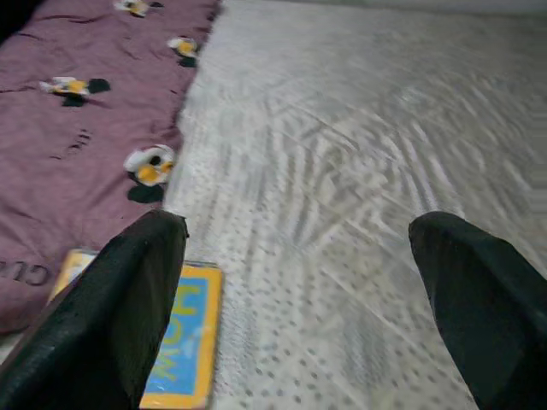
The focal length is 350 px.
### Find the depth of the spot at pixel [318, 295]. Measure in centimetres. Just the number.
44.7

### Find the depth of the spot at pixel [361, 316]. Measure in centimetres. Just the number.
43.1

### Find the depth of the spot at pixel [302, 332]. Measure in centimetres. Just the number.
41.3

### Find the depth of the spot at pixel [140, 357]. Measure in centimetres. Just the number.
7.1

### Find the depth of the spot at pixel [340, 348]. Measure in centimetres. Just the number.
40.3

